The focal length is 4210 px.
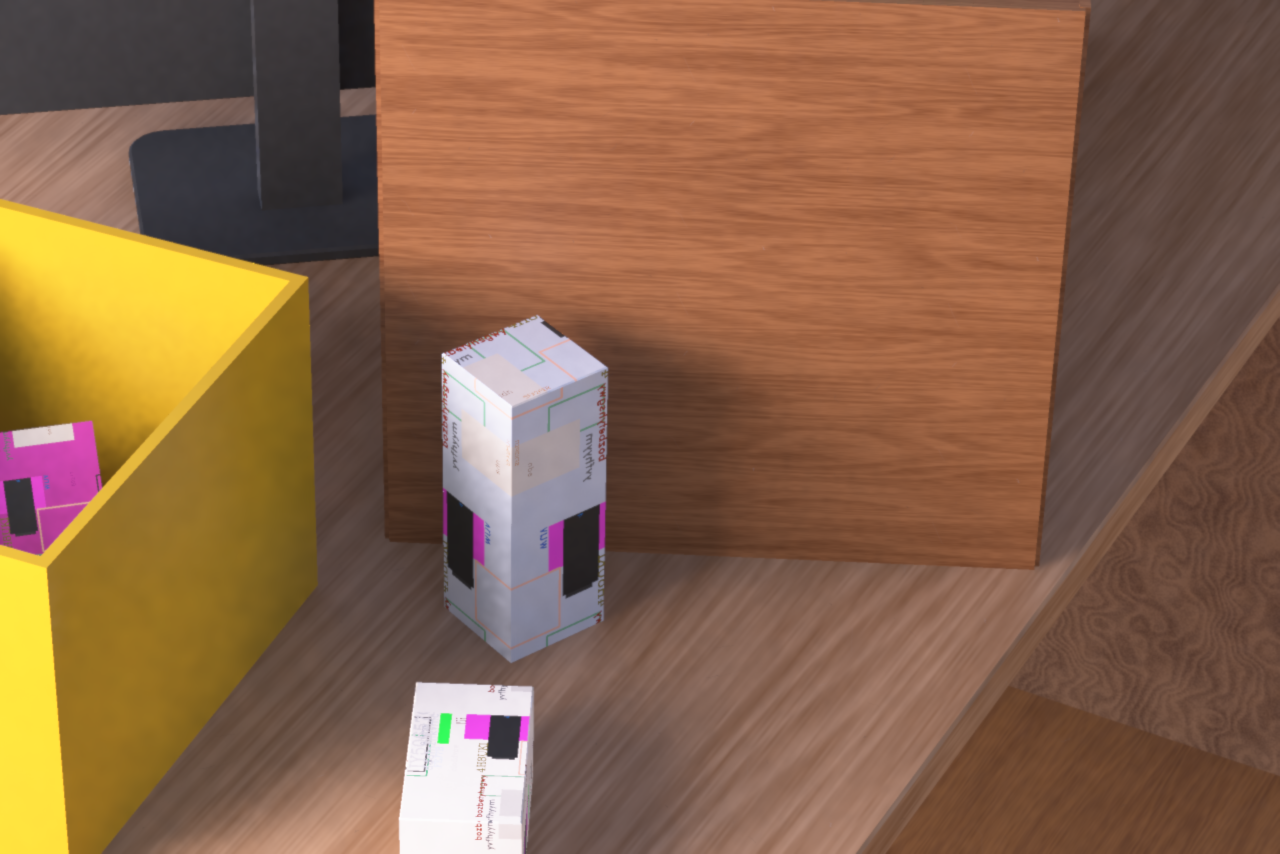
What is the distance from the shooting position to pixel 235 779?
7.781ft

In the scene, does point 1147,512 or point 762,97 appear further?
point 1147,512

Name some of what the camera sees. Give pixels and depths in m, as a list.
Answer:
- box (524, 486): 2.394 m

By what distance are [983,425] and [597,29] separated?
1.137 ft

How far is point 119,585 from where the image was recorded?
2.255 meters

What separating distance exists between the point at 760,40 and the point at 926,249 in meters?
0.167

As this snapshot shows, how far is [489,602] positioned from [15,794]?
0.326 m

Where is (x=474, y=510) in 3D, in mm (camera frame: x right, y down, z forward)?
(-96, 48, 2432)

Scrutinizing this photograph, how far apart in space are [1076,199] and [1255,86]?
211 millimetres

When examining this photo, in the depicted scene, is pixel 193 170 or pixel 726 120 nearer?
pixel 726 120

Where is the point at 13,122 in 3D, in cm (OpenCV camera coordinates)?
(-43.8, -21.3, 294.6)

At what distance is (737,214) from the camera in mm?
2409

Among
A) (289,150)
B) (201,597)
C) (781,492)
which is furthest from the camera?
(289,150)

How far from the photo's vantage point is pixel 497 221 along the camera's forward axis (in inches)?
95.26

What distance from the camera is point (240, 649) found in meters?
2.432

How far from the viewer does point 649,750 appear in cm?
240.0

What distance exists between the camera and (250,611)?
2.433 metres

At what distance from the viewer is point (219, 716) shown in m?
2.417
